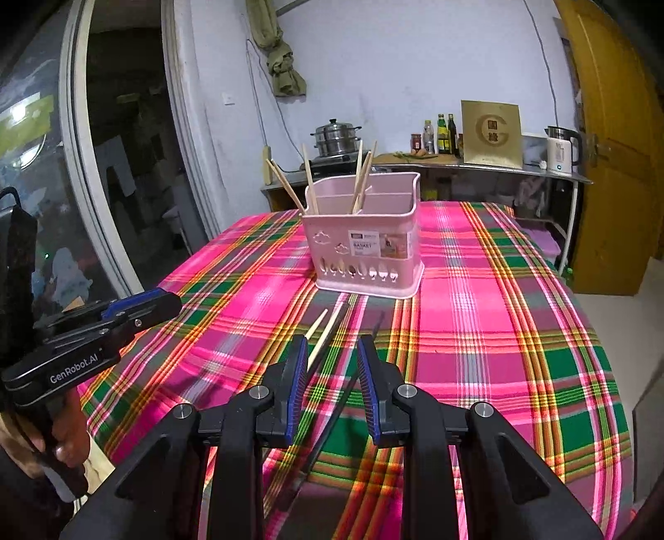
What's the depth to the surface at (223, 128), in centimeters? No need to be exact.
107
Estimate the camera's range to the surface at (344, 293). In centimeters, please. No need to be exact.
34
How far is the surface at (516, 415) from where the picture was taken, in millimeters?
147
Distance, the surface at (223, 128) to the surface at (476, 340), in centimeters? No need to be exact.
138
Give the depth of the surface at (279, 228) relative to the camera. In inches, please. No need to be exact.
25
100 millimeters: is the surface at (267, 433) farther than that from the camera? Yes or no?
no
